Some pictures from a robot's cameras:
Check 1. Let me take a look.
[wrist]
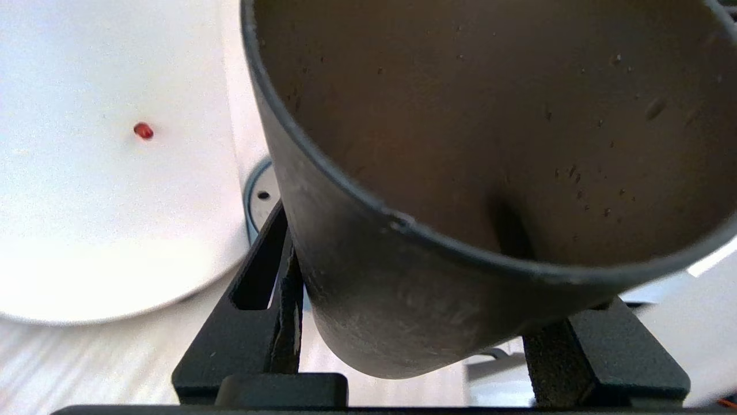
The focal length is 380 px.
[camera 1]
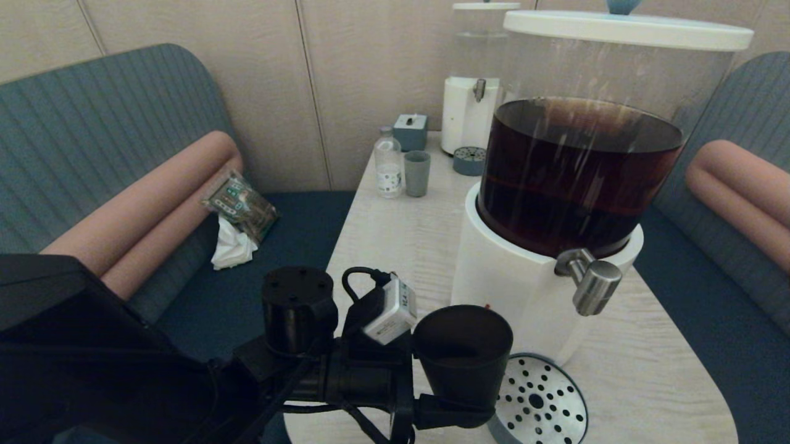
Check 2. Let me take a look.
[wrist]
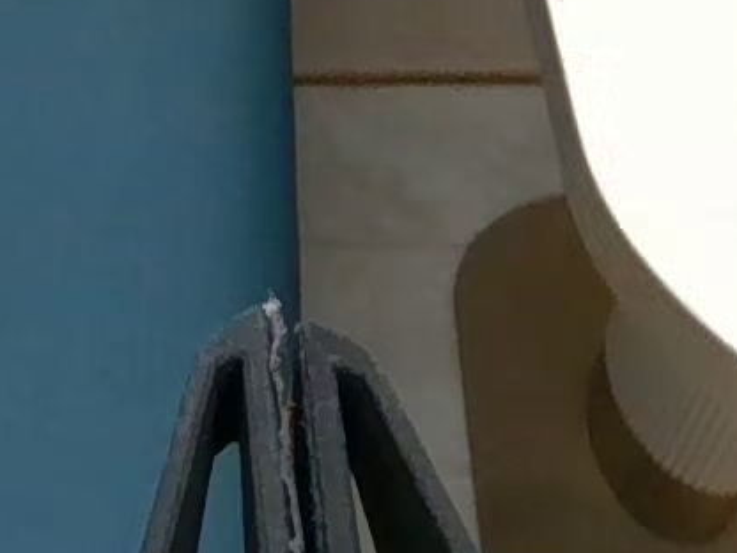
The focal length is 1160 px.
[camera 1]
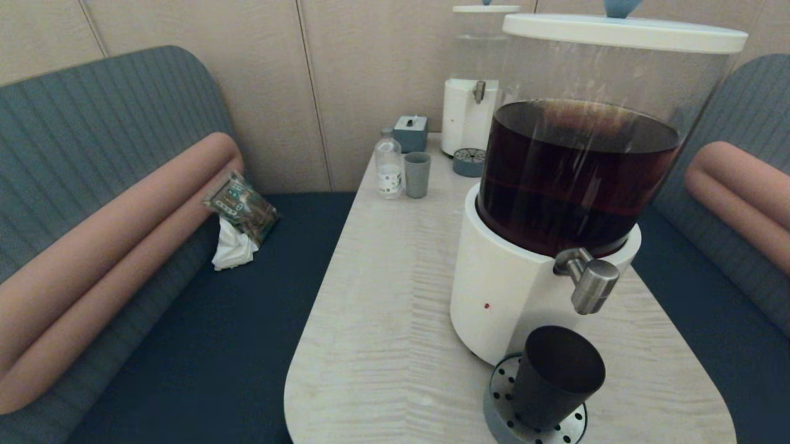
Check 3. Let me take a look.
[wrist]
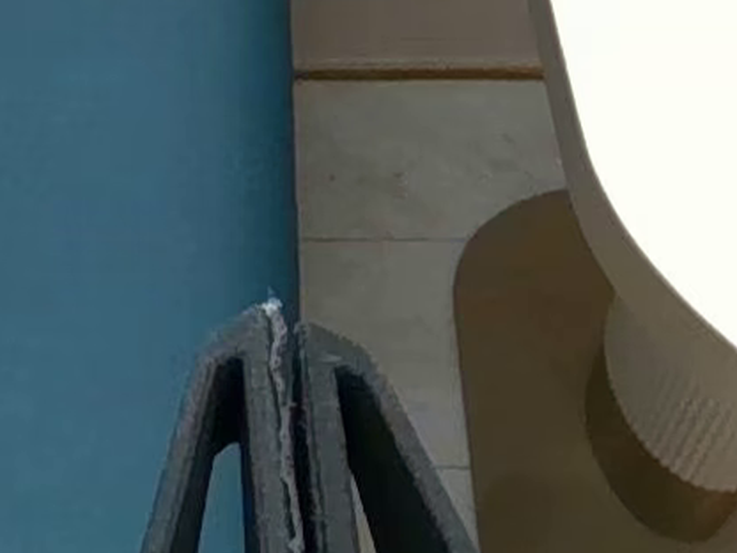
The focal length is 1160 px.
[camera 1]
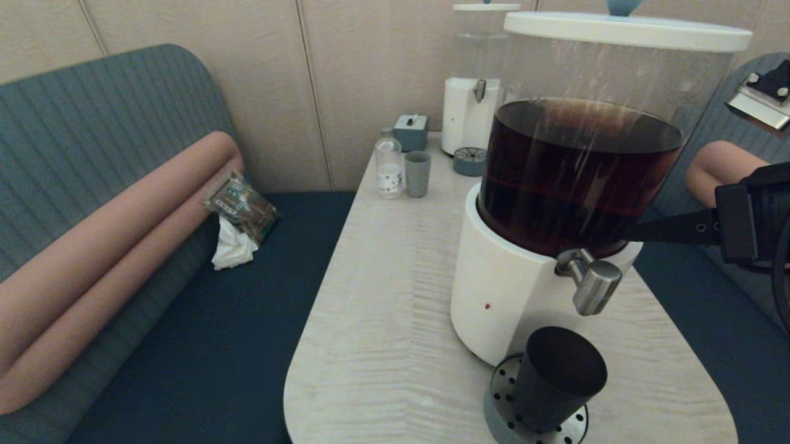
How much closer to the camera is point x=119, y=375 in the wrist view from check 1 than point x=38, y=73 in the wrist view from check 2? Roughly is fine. 67 cm
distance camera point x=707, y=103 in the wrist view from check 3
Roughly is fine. approximately 41 cm
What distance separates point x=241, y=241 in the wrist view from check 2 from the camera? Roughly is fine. approximately 78 cm
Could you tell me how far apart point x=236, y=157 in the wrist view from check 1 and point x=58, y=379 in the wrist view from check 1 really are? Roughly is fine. approximately 17 cm
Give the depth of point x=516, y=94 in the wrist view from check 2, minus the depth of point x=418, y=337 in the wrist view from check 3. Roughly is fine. 34 cm
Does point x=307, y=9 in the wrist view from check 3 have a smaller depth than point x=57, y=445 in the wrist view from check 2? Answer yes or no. no
